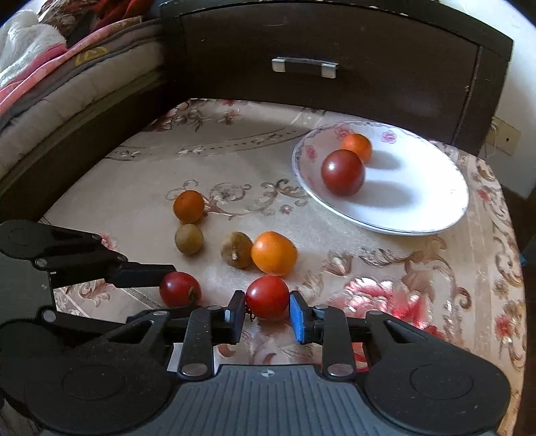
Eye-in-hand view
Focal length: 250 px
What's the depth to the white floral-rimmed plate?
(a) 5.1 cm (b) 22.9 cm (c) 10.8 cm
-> b
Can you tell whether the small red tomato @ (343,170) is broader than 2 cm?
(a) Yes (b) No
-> a
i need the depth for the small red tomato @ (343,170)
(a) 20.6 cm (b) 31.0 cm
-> a
